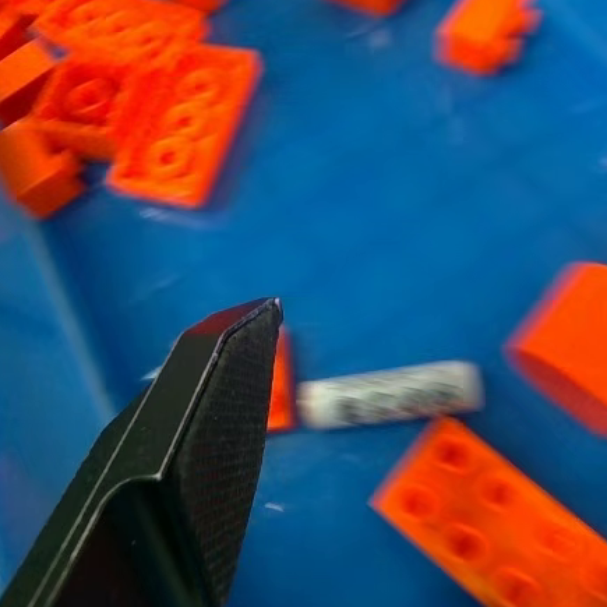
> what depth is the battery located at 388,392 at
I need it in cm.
14.1 cm.
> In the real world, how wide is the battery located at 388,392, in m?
0.014 m.
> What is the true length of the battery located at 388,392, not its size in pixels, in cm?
5.0 cm.
